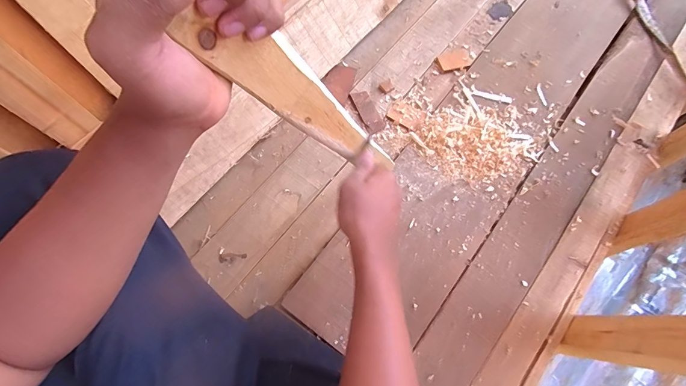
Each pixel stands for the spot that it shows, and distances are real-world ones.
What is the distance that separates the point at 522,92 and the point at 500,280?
1.204 feet

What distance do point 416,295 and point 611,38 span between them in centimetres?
68.2

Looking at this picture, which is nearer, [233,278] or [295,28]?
[233,278]

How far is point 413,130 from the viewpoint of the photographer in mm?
619

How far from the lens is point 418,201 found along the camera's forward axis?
574mm

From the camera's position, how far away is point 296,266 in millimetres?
547

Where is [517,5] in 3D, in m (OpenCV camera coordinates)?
(0.378, -0.406, 0.738)

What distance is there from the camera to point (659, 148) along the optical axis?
61.8cm

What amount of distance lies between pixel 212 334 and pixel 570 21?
0.89m

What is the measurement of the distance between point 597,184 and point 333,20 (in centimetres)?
55.8

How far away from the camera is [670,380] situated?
86.9 centimetres

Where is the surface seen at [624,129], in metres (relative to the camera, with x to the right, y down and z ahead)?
(0.519, -0.117, 0.626)

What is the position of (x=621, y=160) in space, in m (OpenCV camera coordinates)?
(0.496, -0.058, 0.607)

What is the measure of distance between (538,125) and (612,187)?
160mm

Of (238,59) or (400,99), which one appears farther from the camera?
(400,99)

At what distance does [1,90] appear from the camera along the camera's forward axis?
1.226ft

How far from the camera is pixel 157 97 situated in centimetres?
18.2

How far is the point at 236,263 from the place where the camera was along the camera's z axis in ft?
1.78

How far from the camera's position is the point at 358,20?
669mm

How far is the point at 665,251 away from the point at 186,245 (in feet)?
4.00

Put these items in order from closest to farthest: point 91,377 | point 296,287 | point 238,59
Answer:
point 238,59 < point 91,377 < point 296,287

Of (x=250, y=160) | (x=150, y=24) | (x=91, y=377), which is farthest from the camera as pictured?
(x=250, y=160)
